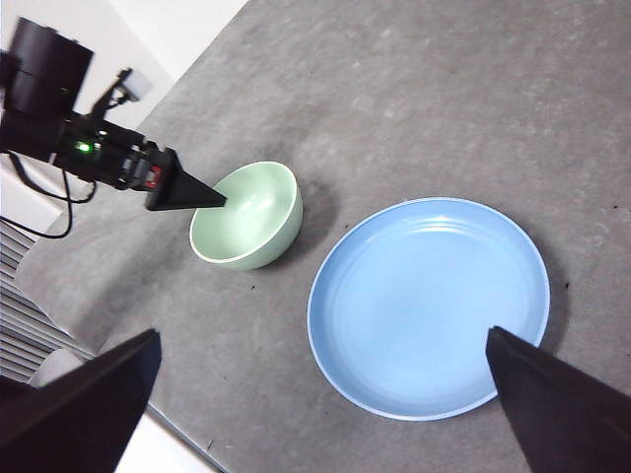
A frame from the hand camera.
So is the blue plate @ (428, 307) left of the fingers, or right of them?
Answer: Right
Along the approach direction, how far is the blue plate past the fingertips (inches)?
Answer: 8.9 inches
